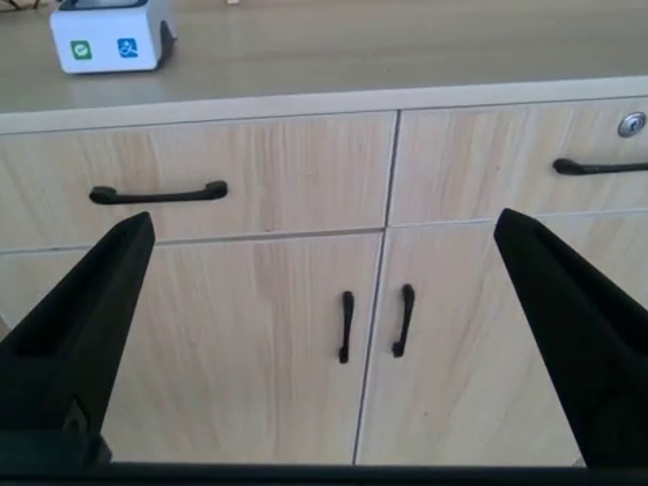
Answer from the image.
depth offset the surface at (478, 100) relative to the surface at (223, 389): -25.6 centimetres
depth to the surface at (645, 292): 67.7 centimetres
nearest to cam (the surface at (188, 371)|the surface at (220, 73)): the surface at (220, 73)
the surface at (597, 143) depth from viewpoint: 47.4 centimetres
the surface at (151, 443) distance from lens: 76.4 centimetres
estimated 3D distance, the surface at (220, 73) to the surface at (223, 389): 46.1 centimetres
